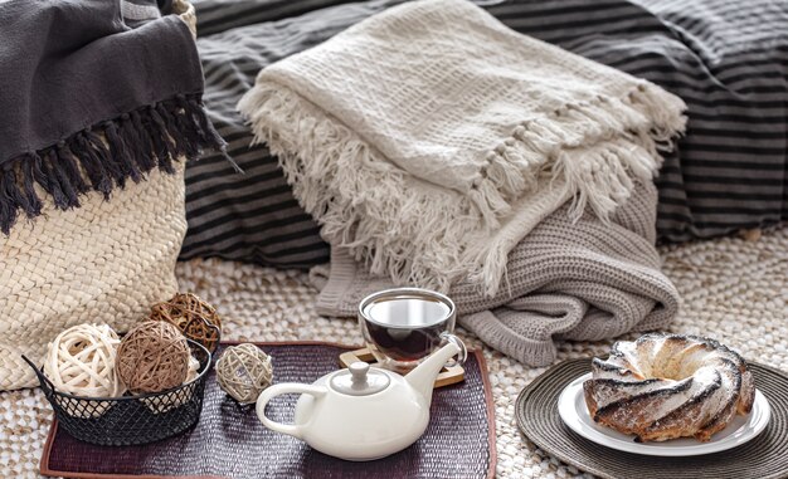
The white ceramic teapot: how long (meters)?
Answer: ~0.22 m
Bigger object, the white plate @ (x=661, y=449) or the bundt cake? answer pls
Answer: the white plate
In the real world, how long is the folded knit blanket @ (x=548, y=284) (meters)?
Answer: ~0.42 m
